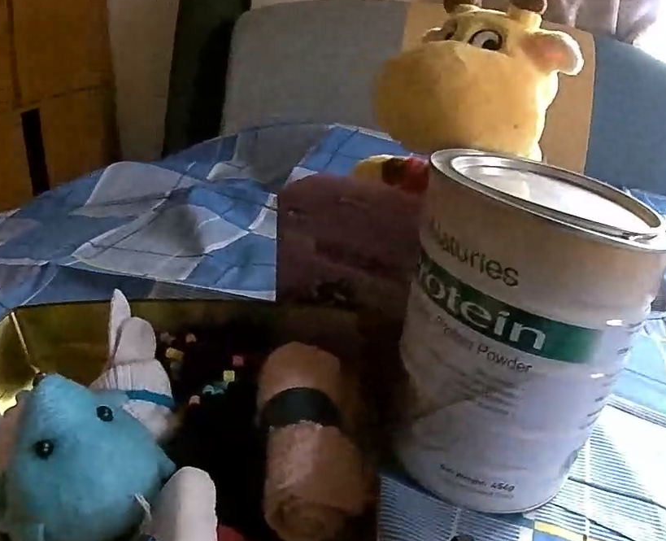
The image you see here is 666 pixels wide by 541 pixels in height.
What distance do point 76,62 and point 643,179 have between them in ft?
4.582

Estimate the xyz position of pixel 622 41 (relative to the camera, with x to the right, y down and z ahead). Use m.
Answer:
(0.604, -0.534, 0.865)

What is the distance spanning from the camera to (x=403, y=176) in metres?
0.374

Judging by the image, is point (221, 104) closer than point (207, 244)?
No

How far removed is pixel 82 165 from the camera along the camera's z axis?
1.297 m

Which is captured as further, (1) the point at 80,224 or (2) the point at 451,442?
(1) the point at 80,224

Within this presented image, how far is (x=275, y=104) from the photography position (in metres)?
1.030

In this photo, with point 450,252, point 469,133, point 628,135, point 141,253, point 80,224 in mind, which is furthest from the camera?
point 628,135

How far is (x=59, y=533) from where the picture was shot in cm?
14.8

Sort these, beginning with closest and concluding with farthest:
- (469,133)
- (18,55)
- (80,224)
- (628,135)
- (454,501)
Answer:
(454,501), (469,133), (80,224), (628,135), (18,55)

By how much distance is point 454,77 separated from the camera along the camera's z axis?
265 millimetres

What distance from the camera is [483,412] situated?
22.0cm

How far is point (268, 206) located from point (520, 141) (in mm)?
405

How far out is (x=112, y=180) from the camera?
768 millimetres

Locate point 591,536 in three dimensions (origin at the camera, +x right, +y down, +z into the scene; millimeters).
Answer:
(151, 139, 226)

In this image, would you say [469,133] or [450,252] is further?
[469,133]

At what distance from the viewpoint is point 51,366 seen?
0.343m

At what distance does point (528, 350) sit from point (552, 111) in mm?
838

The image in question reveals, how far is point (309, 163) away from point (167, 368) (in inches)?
18.35

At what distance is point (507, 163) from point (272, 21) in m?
0.939

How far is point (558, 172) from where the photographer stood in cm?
26.7

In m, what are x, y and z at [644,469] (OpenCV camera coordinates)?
(0.218, 0.119, 0.276)

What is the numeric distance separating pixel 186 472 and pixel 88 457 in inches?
1.61
